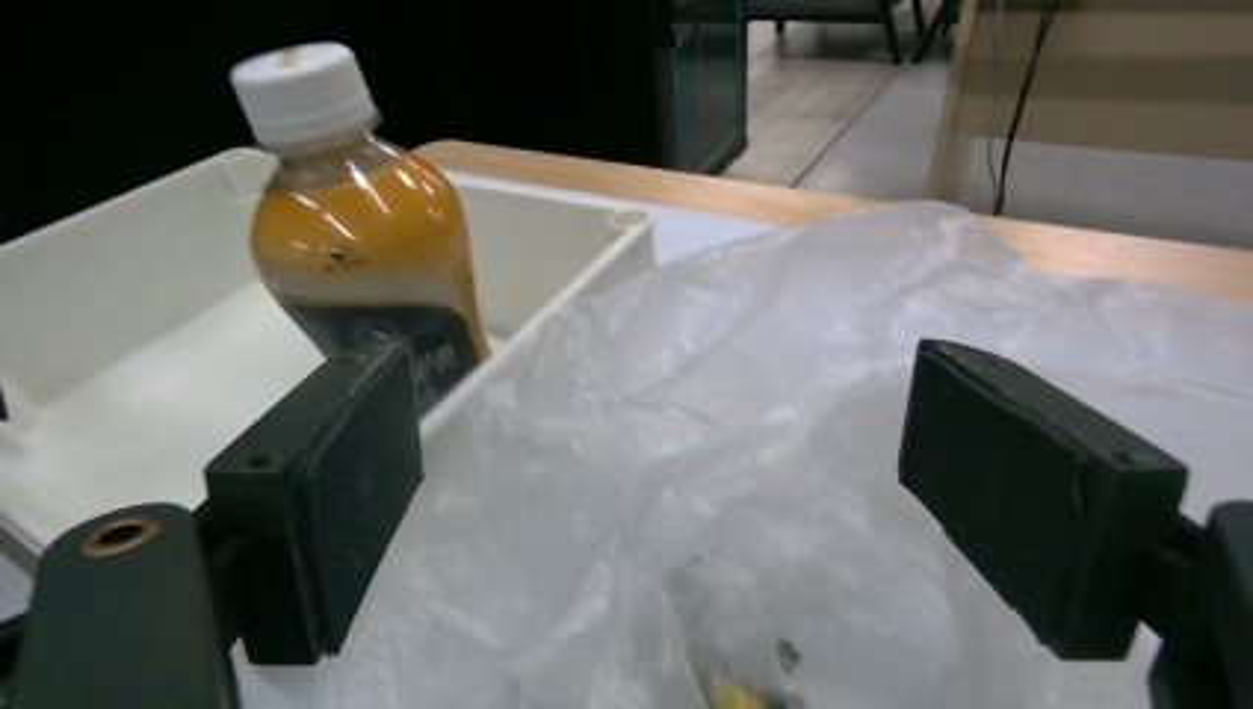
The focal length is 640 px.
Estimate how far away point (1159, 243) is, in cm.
37.7
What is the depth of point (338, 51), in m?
0.160
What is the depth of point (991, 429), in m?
0.082
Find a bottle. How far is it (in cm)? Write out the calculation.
Pixel: (362, 264)
Edge pixels: (268, 284), (426, 166)
Span in the image = sqrt((426 - 268)**2 + (284 - 166)**2) = 197 px
Real span ~ 5.3 cm
Distance = focal length * real span / span in the image = 640 * 5.3 / 197 = 17.2 cm
